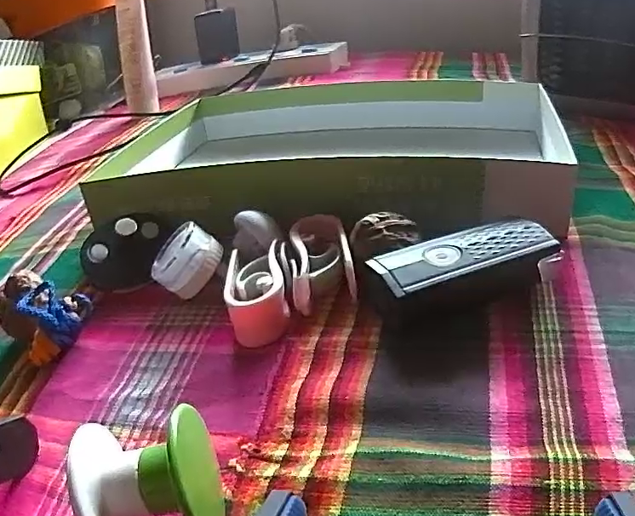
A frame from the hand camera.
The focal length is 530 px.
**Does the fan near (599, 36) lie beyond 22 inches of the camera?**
No

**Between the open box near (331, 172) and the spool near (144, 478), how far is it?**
Around 15 centimetres, point to point.

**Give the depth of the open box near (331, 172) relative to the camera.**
That's 22 centimetres.

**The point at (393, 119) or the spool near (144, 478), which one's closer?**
I'd say the spool near (144, 478).

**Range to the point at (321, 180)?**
22 centimetres, roughly.

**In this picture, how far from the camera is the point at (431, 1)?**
That's 66 centimetres.

